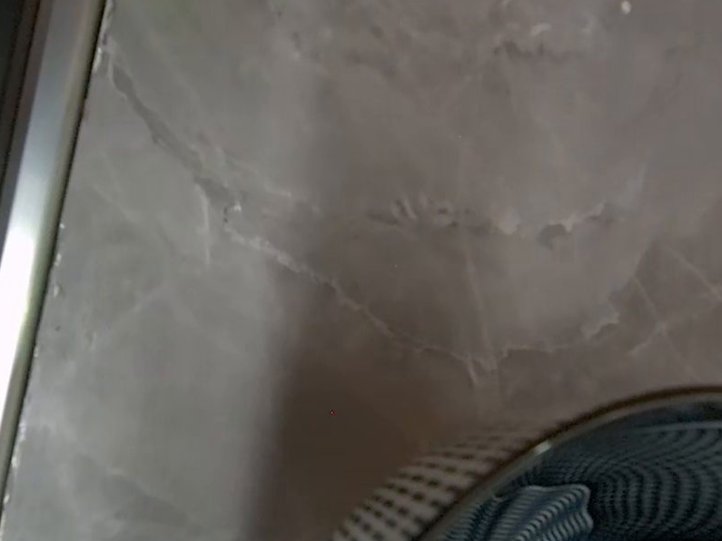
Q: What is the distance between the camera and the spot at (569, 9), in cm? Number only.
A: 15.7
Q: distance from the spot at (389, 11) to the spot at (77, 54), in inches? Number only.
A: 2.6
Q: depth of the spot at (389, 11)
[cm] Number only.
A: 14.0
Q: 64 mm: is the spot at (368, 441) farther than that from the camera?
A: Yes
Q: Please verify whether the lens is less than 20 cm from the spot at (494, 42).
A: Yes
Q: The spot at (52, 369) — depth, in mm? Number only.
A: 108
